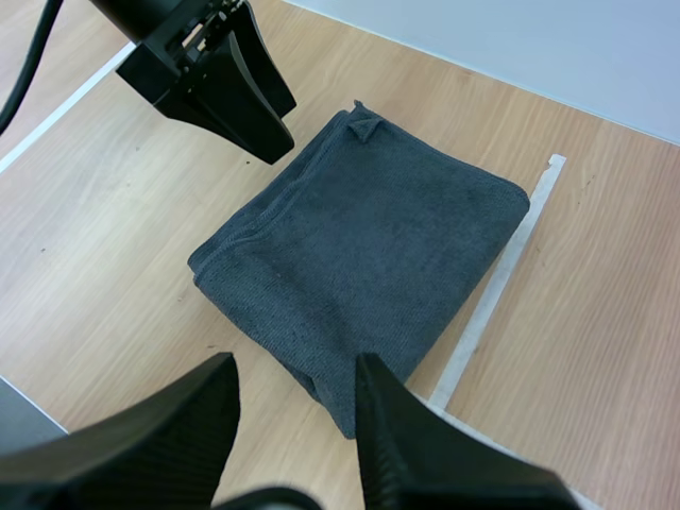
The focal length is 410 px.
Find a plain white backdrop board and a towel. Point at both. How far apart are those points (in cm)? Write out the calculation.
Plain white backdrop board: pixel (602, 57), depth: about 32.4 cm
Towel: pixel (359, 252), depth: about 31.5 cm
Gap in the image plane: about 24.8 cm
Depth gap = 32.4 - 31.5 = 0.9 cm
Total distance = sqrt(gap in the image plane^2 + depth gap^2) = sqrt(24.8^2 + 0.9^2) = 24.8 cm
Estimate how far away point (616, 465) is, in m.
0.26
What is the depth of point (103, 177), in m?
0.37
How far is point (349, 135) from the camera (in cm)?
34.2
